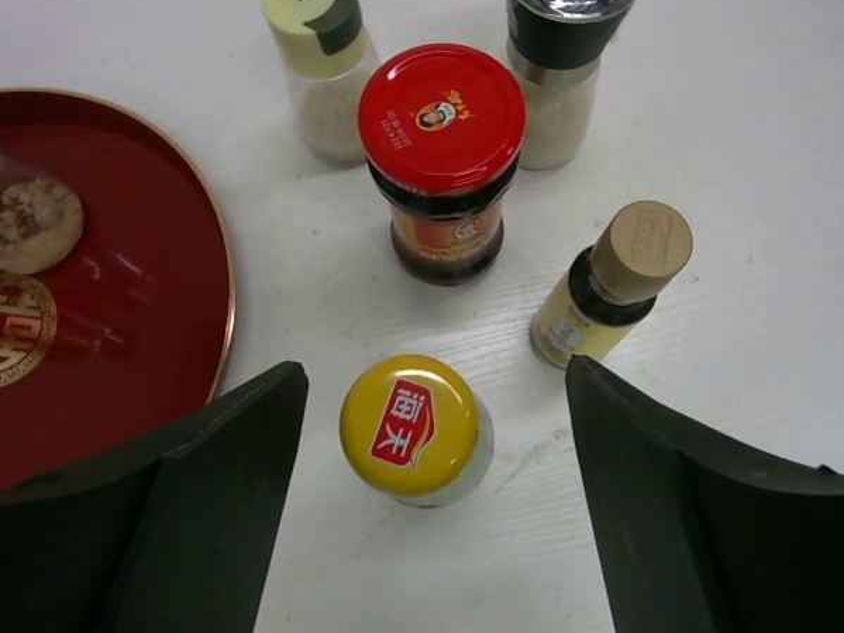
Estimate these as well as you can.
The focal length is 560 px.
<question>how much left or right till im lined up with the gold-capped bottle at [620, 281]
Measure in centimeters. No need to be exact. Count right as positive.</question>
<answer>6</answer>
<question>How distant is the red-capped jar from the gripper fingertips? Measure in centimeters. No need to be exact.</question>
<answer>10</answer>
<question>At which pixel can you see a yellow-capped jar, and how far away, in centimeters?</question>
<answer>[416, 429], 14 cm</answer>
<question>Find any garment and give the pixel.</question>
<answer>garment not found</answer>
